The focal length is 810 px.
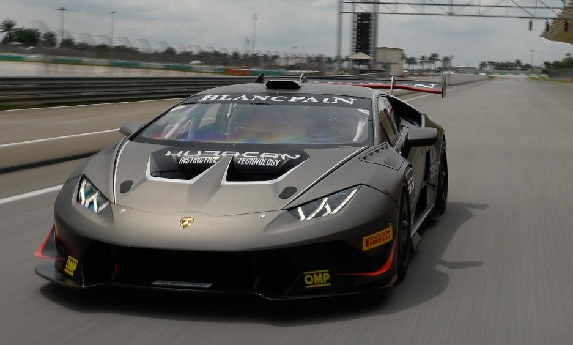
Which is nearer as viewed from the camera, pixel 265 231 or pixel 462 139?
pixel 265 231

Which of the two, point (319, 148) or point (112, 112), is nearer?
point (319, 148)

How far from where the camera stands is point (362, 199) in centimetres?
419

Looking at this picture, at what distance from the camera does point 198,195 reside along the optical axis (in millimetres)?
4162

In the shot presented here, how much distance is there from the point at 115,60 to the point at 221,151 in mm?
34651

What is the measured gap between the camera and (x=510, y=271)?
5148 mm

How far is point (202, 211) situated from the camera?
4.01 m

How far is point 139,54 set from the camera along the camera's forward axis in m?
39.1

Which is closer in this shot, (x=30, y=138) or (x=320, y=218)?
(x=320, y=218)

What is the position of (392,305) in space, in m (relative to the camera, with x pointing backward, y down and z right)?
(-4.28, 0.70, 0.56)

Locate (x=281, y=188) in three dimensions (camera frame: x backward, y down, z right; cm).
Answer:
(-424, 8, -3)

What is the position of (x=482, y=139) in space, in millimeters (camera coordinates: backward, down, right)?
(-15436, -633, 3730)

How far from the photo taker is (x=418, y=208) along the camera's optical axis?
6025 millimetres

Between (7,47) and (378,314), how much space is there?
44.4 meters

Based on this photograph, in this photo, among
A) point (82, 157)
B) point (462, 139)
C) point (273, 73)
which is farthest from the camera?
point (273, 73)

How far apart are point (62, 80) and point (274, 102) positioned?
17.3 metres

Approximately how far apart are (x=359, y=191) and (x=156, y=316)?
4.00 feet

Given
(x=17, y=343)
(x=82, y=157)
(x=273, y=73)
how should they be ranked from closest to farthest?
(x=17, y=343) → (x=82, y=157) → (x=273, y=73)

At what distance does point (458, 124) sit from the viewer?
1951 cm

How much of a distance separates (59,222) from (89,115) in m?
14.6

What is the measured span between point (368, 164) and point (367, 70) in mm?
57037

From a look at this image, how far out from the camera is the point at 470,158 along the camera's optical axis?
11.9 metres

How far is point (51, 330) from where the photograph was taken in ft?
12.4
